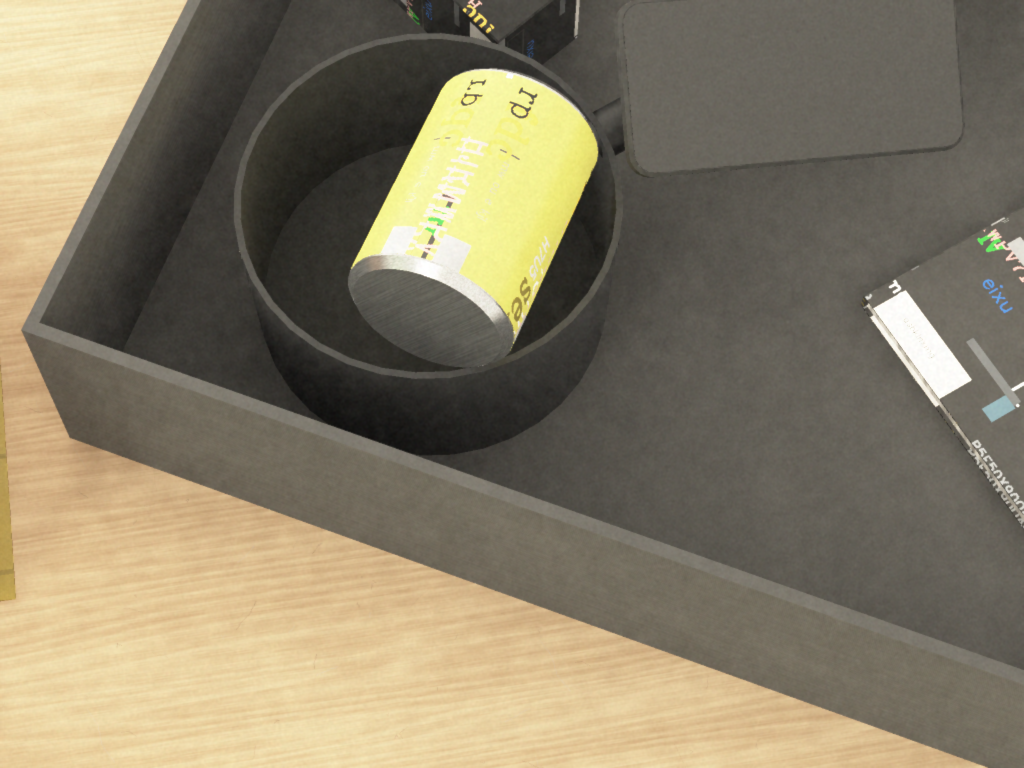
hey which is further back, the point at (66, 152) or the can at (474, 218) point at (66, 152)
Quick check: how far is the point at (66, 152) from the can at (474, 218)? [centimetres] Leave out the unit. 28.1
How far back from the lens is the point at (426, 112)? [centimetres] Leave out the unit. 108.9
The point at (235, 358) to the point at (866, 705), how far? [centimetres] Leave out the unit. 33.1
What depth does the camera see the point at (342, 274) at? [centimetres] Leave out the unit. 108.7
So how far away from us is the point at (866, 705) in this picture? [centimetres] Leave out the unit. 98.7
